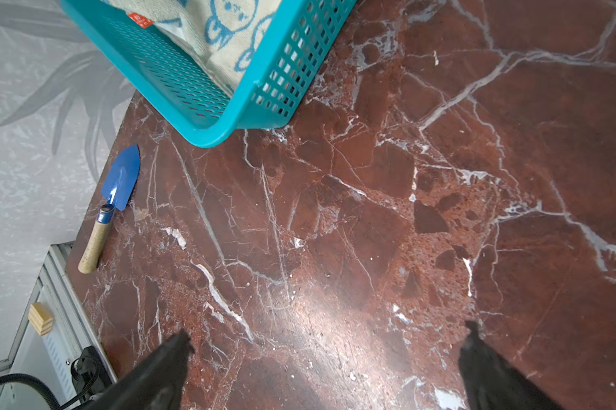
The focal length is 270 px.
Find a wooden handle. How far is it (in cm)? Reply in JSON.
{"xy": [87, 265], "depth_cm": 43.1}
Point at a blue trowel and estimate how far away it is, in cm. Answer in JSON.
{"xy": [125, 168], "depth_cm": 41.7}
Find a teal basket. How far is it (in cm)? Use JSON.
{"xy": [205, 115], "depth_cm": 22.9}
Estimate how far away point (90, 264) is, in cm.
43.2
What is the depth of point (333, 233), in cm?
26.3
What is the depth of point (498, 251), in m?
0.20
